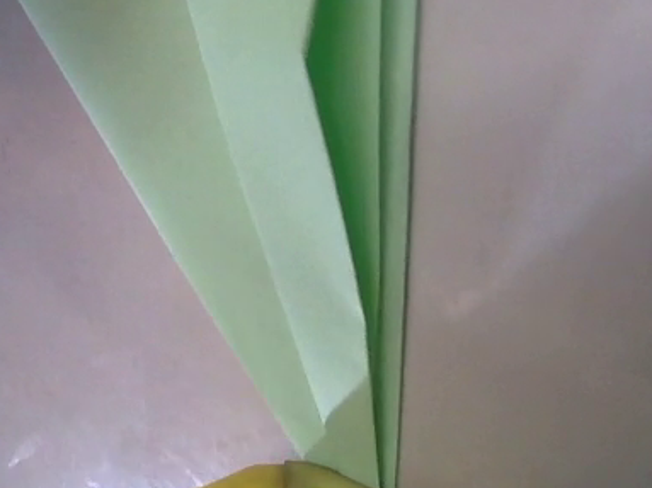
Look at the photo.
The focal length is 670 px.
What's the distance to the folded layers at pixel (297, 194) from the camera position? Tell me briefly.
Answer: 3 inches, roughly.
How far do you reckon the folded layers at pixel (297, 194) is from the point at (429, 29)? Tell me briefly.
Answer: About 1 inch, straight-line.
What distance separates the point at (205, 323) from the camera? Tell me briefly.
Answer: Estimated at 4 inches.
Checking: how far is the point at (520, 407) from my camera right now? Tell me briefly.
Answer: Close to 3 inches.
